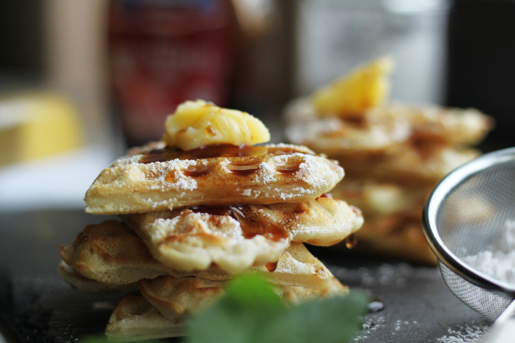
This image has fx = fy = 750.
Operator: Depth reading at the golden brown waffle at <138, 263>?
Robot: The golden brown waffle at <138, 263> sits about 23.1cm away.
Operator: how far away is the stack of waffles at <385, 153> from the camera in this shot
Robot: 33.4cm or so.
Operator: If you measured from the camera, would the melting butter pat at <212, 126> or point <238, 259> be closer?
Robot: Point <238, 259> is the nearer one.
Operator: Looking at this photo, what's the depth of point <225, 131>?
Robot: Maybe 24.5cm.
